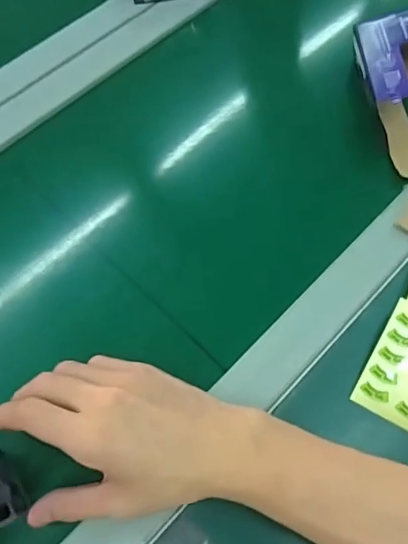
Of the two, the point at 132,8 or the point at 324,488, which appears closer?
the point at 324,488

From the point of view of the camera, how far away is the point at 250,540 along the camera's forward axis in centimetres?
31.7

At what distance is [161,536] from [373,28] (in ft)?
1.50

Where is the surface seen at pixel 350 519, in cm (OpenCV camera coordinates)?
(8.2, 13.8, 27.5)

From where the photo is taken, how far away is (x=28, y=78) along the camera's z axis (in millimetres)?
527

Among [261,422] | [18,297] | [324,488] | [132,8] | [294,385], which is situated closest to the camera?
[324,488]

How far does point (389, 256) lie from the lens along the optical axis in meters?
0.40

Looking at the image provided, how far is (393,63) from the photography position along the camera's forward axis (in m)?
0.44

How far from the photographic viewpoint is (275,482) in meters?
0.29

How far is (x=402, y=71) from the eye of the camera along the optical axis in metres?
0.43

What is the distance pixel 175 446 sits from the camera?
300mm

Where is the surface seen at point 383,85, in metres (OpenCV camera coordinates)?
(0.158, -0.163, 0.436)

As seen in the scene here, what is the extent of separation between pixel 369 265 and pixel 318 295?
4.9 centimetres

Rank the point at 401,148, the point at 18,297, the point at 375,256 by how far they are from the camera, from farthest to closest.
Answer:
the point at 18,297 > the point at 401,148 > the point at 375,256

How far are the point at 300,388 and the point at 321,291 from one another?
0.08 meters

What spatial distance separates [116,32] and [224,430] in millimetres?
444

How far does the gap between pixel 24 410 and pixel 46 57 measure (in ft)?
1.28

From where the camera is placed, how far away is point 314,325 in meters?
0.38

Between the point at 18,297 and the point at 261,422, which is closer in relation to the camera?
the point at 261,422

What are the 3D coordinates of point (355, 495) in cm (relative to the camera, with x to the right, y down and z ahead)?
(8.5, 12.5, 27.5)

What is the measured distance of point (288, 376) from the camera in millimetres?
367

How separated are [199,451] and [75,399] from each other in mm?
82
